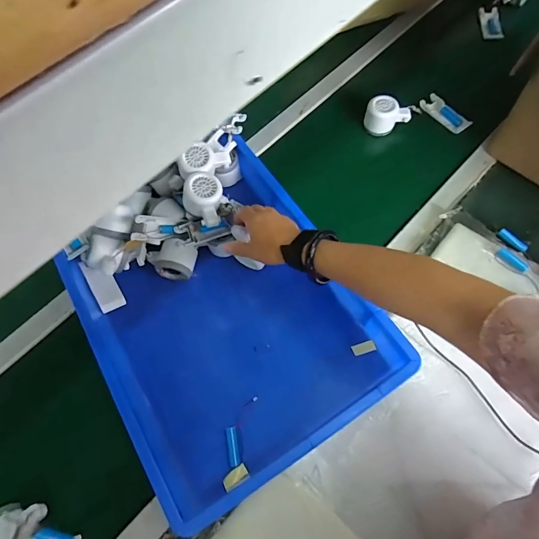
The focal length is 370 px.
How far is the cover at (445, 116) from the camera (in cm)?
75.1
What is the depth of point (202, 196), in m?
0.556
